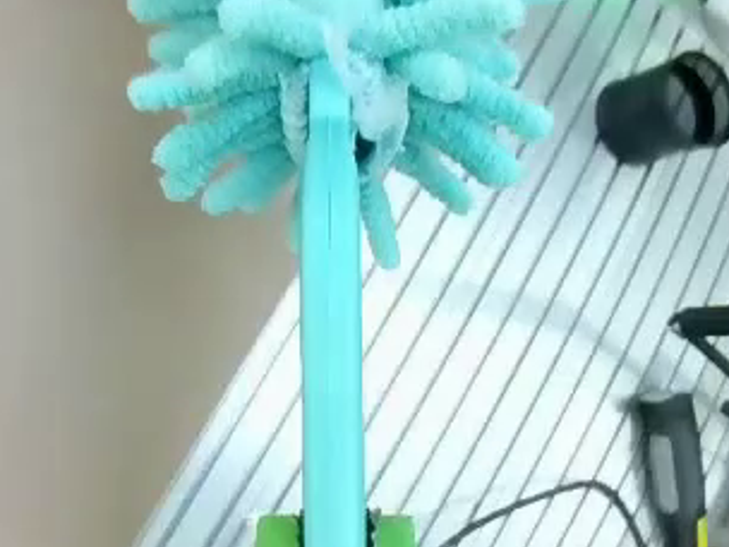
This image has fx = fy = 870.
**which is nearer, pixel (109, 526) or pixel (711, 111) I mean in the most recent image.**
Pixel (109, 526).

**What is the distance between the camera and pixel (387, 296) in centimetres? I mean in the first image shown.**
About 67 centimetres.

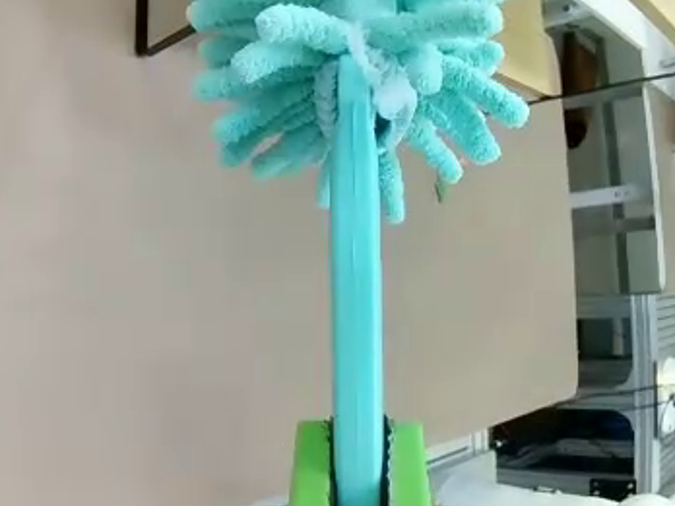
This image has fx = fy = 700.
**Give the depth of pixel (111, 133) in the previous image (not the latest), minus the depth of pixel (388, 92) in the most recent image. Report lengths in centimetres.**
31 centimetres.

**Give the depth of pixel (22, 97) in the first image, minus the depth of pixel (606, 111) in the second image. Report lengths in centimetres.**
-327 centimetres.

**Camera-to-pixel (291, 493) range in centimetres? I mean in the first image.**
About 63 centimetres.

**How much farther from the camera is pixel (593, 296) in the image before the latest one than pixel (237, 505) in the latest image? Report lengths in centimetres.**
16 centimetres.

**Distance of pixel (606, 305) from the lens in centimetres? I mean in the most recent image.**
About 199 centimetres.

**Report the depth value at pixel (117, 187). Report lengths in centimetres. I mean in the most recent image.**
About 52 centimetres.

